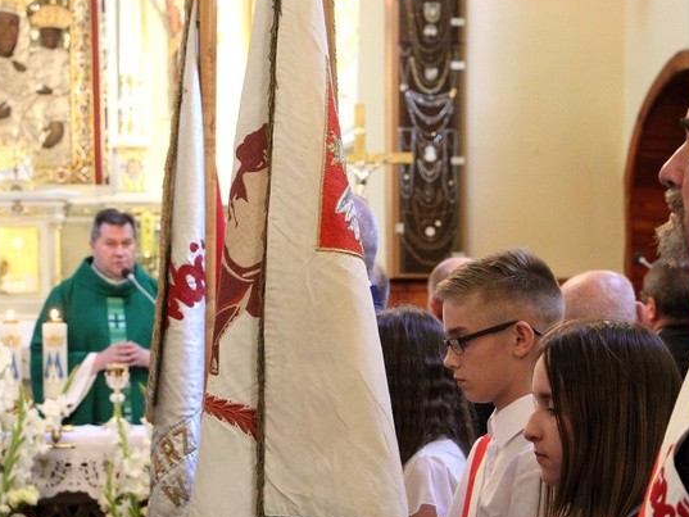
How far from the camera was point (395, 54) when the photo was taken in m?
8.67

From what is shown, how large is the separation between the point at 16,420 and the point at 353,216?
2.33m

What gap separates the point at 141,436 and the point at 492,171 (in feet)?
13.9

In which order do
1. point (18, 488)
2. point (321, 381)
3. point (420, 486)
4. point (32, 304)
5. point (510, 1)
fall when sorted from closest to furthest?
point (321, 381) < point (420, 486) < point (18, 488) < point (510, 1) < point (32, 304)

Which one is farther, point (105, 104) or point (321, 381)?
point (105, 104)

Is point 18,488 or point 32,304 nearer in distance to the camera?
point 18,488

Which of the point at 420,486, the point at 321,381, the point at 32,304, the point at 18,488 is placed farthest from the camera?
the point at 32,304

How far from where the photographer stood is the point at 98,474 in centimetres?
500

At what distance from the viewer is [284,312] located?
262cm

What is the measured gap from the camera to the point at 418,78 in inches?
343

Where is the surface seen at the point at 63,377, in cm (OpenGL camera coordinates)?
(-104, -44, -532)

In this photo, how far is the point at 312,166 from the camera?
8.79 feet

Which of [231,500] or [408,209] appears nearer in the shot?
[231,500]

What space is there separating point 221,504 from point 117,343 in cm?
359

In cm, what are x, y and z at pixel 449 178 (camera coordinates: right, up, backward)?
(64, 48, -873)

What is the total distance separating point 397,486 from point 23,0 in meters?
11.4

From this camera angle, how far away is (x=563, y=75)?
8.76 meters

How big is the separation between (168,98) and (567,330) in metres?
10.8

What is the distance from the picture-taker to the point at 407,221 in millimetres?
8718

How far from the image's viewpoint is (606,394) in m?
2.31

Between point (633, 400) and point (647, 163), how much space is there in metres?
6.33

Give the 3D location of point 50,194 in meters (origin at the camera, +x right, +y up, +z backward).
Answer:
(-2.52, 0.55, -12.31)

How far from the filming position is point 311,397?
2.57 metres
